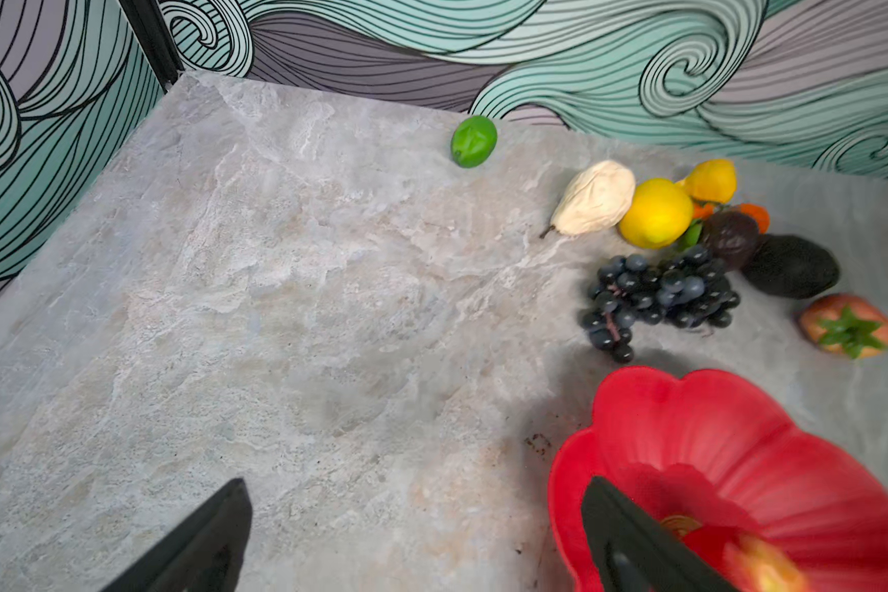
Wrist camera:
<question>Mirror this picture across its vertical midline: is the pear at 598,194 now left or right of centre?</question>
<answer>Left</answer>
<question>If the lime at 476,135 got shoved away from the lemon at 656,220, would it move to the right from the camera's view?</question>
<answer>No</answer>
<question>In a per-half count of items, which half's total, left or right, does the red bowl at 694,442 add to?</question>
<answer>Right</answer>
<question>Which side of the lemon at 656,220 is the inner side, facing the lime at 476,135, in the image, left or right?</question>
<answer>Left</answer>
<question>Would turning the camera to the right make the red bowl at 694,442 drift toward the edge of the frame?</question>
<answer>No</answer>
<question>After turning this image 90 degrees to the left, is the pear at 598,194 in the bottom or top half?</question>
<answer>Top</answer>
